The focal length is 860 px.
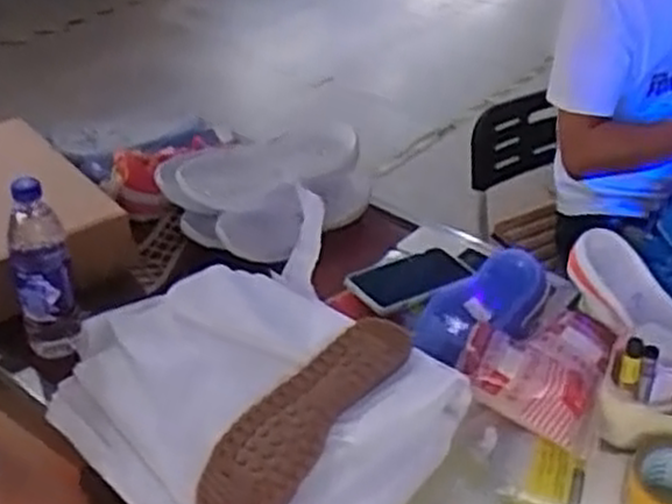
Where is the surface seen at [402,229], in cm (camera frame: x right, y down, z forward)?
(9.4, -3.2, 123.5)

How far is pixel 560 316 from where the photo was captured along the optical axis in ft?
3.543

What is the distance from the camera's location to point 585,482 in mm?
867

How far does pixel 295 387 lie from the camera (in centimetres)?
89.1

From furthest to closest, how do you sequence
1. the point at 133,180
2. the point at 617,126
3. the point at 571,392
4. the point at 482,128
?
the point at 482,128 → the point at 617,126 → the point at 133,180 → the point at 571,392

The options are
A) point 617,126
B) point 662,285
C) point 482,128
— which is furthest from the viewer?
point 482,128

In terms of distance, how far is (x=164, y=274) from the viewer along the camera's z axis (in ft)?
3.742

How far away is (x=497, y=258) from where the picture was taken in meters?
1.107

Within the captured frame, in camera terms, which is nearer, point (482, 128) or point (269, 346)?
point (269, 346)

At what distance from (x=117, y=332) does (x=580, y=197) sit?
892 mm

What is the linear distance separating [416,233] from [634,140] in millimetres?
412

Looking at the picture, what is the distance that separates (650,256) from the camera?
1.100 meters

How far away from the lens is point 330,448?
2.763ft

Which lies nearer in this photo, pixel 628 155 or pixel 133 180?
pixel 133 180

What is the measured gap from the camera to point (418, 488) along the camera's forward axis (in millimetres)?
874

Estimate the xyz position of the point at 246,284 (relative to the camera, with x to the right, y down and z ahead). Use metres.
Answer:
(-0.110, 0.040, 1.052)

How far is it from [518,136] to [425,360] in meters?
0.903

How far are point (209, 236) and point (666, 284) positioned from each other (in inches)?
22.96

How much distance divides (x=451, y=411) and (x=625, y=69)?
2.468 ft

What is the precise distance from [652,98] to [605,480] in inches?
30.54

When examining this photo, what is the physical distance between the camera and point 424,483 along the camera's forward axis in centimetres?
88.0

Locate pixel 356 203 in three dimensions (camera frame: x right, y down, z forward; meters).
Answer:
(0.030, -0.071, 1.256)
